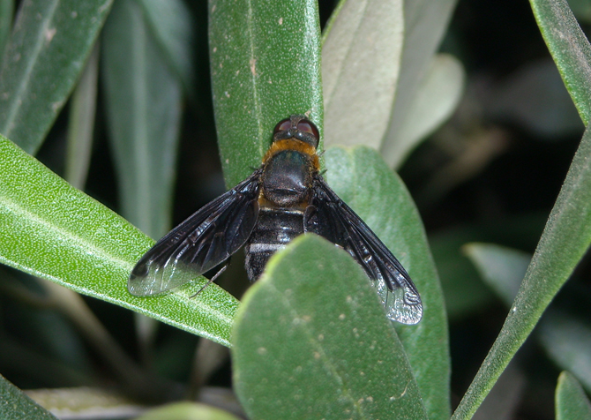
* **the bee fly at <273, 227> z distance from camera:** 0.075 metres.
